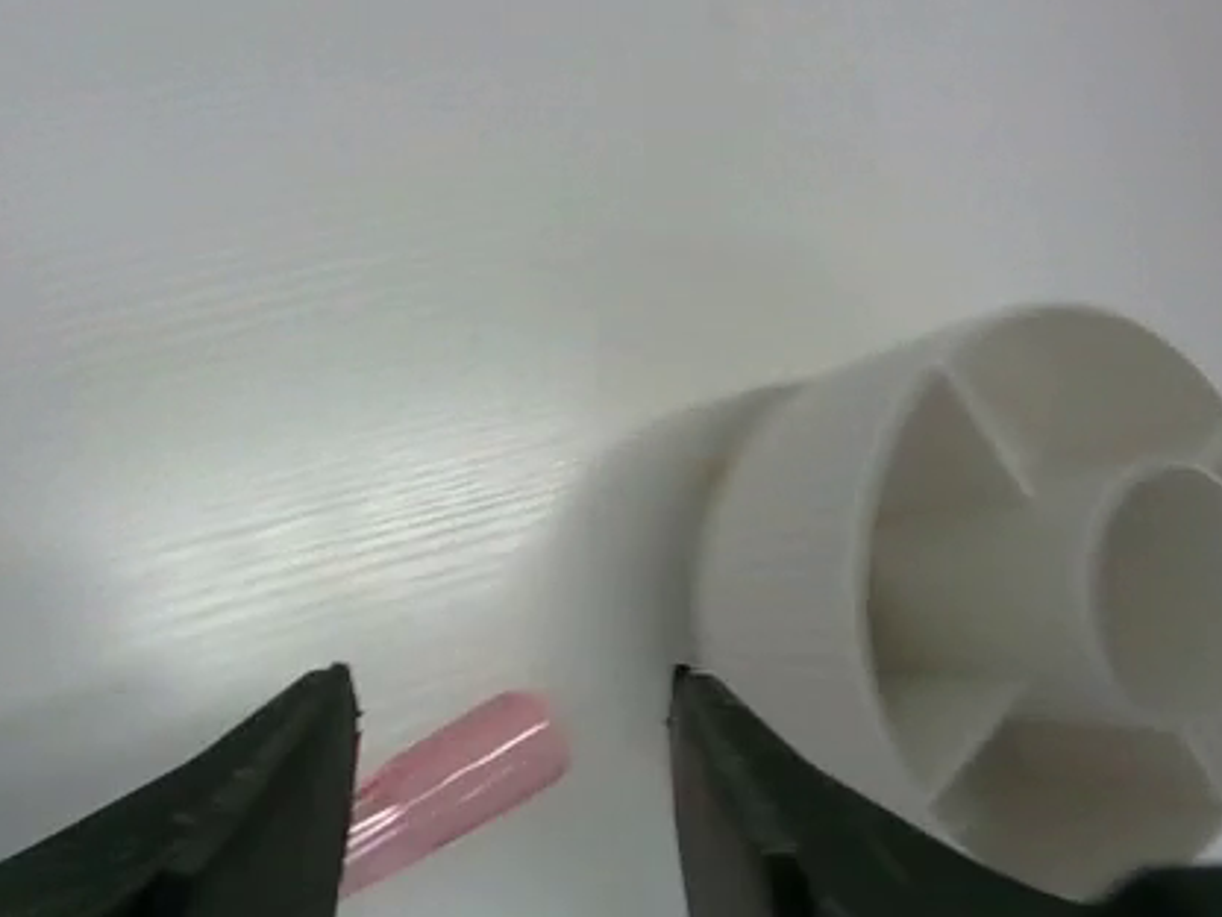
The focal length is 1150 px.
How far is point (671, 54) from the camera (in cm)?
35.5
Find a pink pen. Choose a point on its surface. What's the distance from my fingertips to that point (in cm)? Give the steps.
Where the fingertips would meet: at (508, 697), depth ≈ 14.9 cm
Pink pen: at (462, 783), depth ≈ 30.5 cm
Forward = object depth - fingertip depth = 30.5 - 14.9 = 15.6 cm
Right of the fingertips ≈ -1.9 cm
Down from the fingertips ≈ 4.2 cm
Straight-line distance = sqrt(forward^2 + right^2 + down^2) = sqrt(15.6^2 + (-1.9)^2 + 4.2^2) = 16.3 cm
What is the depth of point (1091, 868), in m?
0.281
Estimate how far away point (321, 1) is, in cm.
31.1
